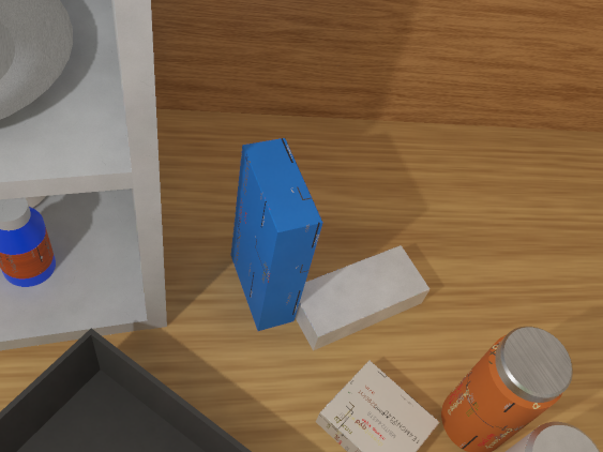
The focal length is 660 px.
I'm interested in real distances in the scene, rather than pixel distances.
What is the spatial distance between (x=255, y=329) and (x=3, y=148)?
0.296 meters

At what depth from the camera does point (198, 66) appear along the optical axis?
747 millimetres

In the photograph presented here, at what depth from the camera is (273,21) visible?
703mm

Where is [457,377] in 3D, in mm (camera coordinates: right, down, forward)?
(156, 151, 651)

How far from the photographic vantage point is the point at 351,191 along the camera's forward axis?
2.519ft

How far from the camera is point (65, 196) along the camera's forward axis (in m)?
0.688

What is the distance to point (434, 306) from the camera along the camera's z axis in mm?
694

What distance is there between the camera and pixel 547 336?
0.520 metres

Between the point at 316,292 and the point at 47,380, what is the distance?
9.76 inches

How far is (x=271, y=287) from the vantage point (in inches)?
22.92

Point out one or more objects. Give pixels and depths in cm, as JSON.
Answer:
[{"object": "bottle", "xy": [19, 242], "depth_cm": 57.3}, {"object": "jar", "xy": [507, 389], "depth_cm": 50.7}, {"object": "block", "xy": [359, 297], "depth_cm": 65.1}, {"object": "box", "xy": [273, 231], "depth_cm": 52.0}]

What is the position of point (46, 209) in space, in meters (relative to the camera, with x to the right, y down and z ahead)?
(-0.251, -0.016, 0.676)

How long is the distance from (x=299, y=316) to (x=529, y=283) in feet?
0.889

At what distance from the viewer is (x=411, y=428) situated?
0.587 m

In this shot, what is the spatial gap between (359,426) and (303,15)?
417 mm
